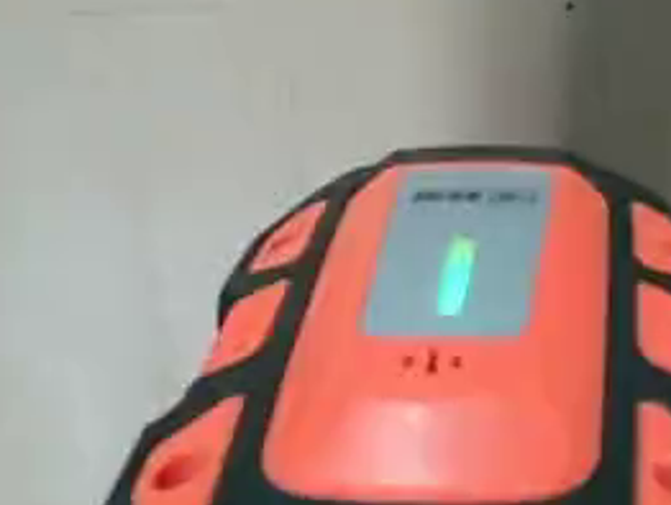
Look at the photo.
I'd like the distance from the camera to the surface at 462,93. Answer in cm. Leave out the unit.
41.5
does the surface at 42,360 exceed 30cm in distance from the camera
Yes
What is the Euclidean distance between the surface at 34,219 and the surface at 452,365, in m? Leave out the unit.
0.382
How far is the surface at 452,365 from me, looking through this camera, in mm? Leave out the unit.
87
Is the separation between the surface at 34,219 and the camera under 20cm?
No
